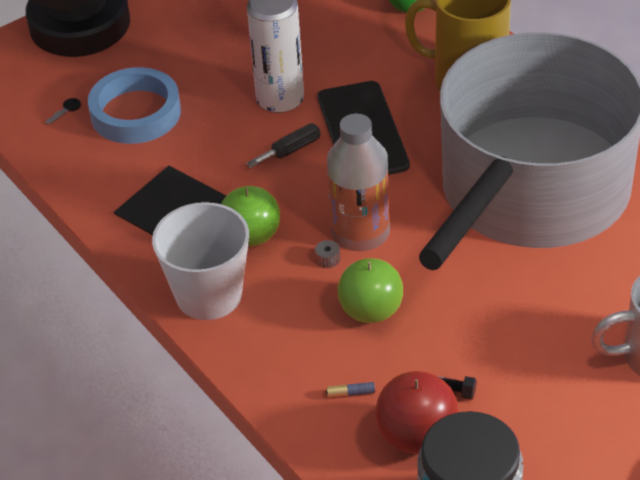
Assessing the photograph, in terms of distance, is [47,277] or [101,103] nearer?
[101,103]

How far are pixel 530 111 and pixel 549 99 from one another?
2.6 cm

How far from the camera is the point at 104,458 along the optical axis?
2.360m

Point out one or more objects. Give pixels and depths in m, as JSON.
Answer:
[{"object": "key", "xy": [67, 107], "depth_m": 1.847}, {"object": "can", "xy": [276, 54], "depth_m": 1.764}]

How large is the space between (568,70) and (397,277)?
12.64 inches

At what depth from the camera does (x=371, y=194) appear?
63.90 inches

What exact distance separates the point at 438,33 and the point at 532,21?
124.6cm

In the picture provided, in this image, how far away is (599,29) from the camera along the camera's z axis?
2.969m

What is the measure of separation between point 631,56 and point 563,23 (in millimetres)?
146

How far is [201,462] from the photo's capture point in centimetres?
234.7

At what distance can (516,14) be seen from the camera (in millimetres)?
3010

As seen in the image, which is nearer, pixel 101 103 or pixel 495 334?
pixel 495 334

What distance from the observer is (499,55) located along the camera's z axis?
1731mm

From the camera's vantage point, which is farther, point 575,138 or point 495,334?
point 575,138

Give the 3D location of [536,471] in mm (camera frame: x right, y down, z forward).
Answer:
(191, 204, 1478)

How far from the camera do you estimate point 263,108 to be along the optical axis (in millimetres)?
1827

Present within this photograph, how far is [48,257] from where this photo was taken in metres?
2.641

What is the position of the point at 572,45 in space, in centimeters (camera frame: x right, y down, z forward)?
(25.9, -19.9, 171.9)
